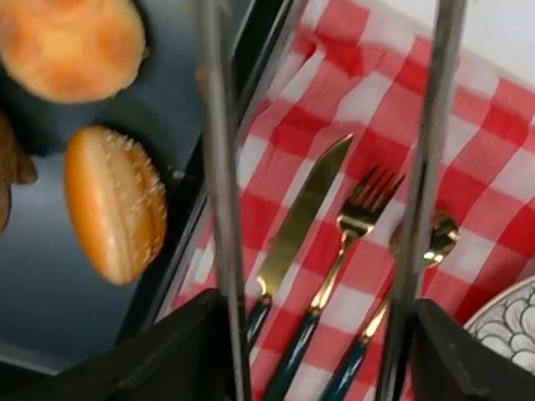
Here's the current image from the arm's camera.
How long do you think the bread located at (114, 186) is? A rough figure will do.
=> about 8 cm
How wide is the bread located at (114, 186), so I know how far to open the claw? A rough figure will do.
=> about 5 cm
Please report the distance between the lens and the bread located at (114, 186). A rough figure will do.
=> about 29 cm
